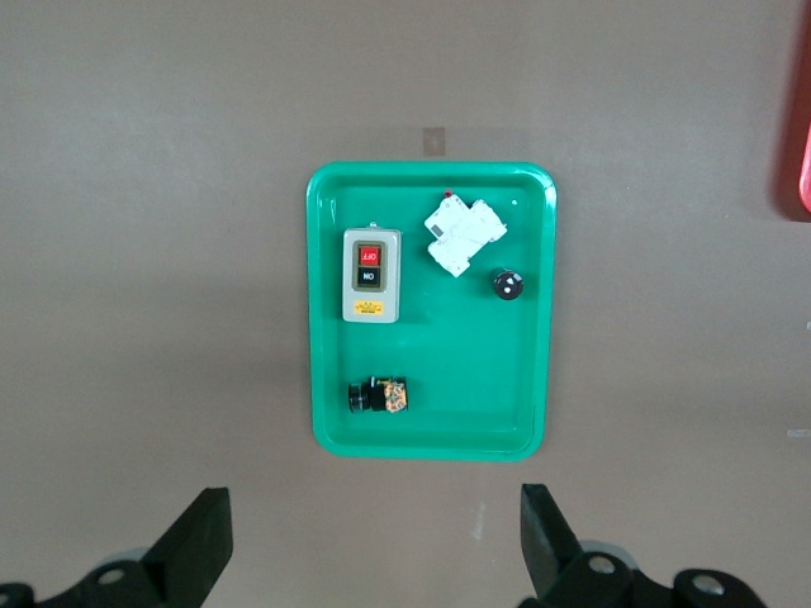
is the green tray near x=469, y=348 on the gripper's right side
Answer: Yes
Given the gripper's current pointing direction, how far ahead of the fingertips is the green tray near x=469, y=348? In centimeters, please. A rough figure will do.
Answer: About 40 cm.
